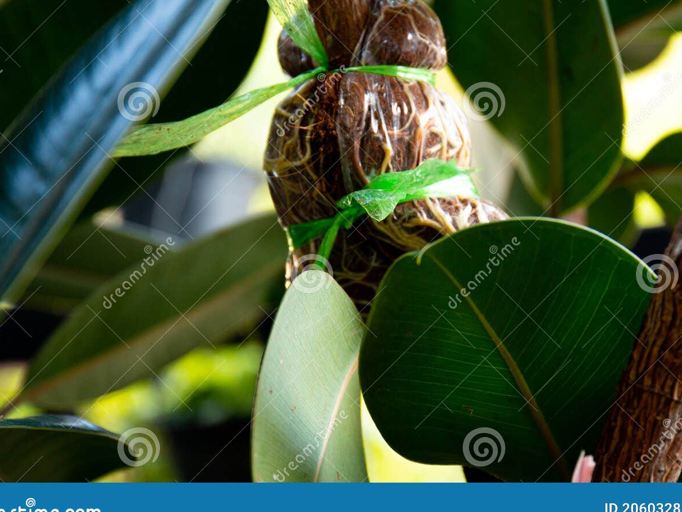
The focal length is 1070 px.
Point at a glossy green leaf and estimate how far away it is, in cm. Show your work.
Pixel: (503, 346)
Edge pixels: (376, 424), (642, 264)
Size in pixels = √((642 − 376)² + (424 − 264)²) = 310 px
Real size ≈ 10.3 cm
Distance from the camera = focal length × real size / size in pixels = 1070 × 10.3 / 310 = 35.6 cm
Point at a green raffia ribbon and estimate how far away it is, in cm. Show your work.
Pixel: (237, 109)
Edge pixels: (113, 153), (430, 70)
Size in pixels = √((430 − 113)² + (153 − 70)²) = 328 px
Real size ≈ 11.3 cm
Distance from the camera = focal length × real size / size in pixels = 1070 × 11.3 / 328 = 36.9 cm
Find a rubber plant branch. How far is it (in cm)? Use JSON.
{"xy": [674, 356], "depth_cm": 31.7}
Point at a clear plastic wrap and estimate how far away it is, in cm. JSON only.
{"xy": [369, 136], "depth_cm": 37.6}
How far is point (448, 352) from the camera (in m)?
0.359
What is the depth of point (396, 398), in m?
0.365
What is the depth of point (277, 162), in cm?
38.8
